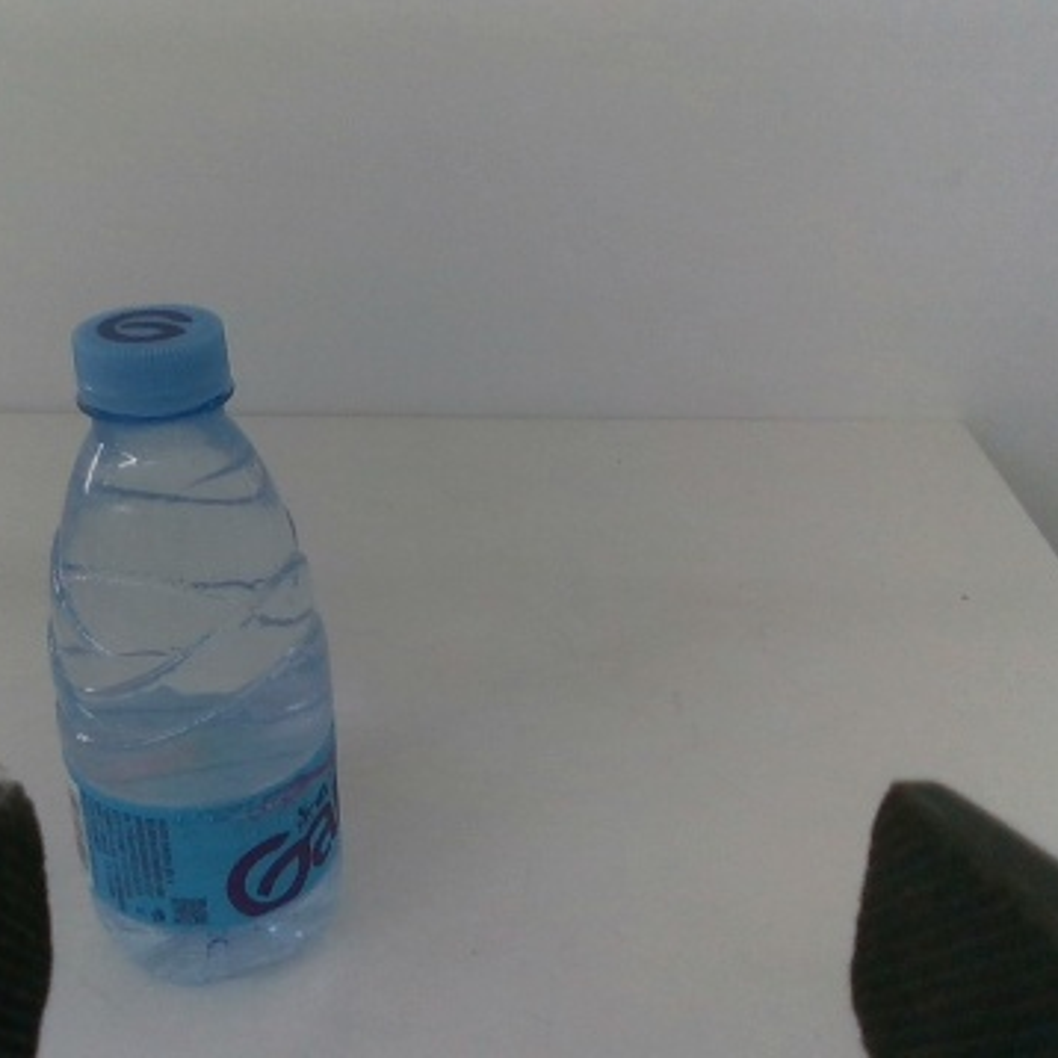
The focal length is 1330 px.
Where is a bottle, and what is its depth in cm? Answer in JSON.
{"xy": [190, 663], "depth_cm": 28.6}
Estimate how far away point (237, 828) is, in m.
0.304
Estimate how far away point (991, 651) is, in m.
0.464
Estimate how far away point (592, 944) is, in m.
0.344
